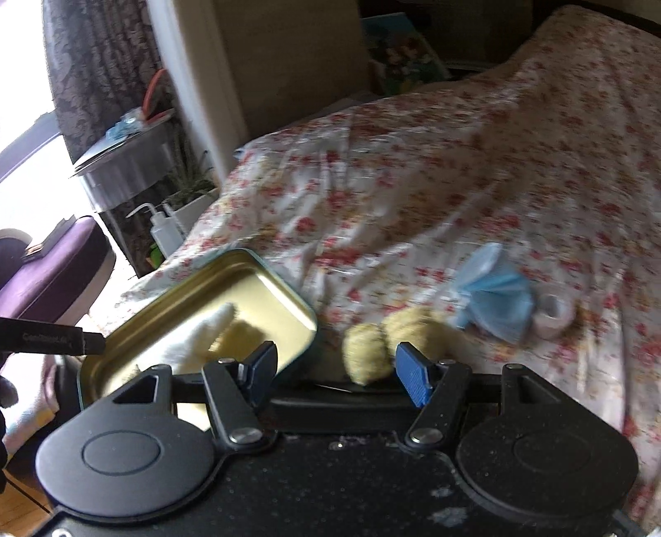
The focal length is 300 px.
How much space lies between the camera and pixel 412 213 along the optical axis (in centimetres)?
37.7

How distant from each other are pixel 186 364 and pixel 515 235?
39.6 centimetres

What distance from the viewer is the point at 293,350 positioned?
304 millimetres

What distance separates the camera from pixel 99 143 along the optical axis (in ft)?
2.14

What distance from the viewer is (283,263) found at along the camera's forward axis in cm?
39.3

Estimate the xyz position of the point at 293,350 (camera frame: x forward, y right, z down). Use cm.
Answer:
(30.5, -4.6, 7.9)

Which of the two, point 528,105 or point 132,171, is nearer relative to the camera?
point 528,105

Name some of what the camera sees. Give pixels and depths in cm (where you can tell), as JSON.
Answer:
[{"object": "yellow plush", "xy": [367, 347], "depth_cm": 25.3}, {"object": "bed", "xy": [474, 174], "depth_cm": 39.9}, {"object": "mask", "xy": [491, 298], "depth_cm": 25.0}, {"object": "tin", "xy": [308, 318]}]

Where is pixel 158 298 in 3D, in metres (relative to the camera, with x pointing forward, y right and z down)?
(0.356, -0.237, 0.035)

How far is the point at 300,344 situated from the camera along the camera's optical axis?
30.6 centimetres

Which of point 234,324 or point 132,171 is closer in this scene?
point 234,324

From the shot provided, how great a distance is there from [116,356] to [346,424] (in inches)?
12.95

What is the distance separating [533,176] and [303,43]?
0.49 meters

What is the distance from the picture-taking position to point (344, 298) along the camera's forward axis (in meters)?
0.34

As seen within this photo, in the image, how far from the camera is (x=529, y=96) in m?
0.43

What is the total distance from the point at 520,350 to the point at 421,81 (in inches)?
29.16

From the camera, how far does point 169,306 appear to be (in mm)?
368

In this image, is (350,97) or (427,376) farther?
(350,97)
